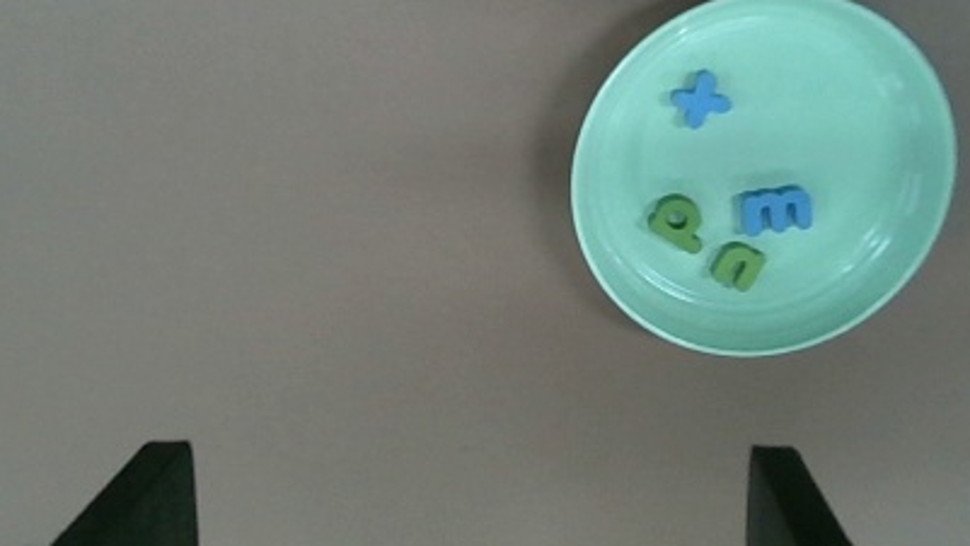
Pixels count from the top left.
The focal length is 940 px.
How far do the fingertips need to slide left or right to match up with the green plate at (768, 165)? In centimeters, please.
I'd say 13.7 centimeters right.
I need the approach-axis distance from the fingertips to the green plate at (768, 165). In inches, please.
13.5 inches from the fingertips.
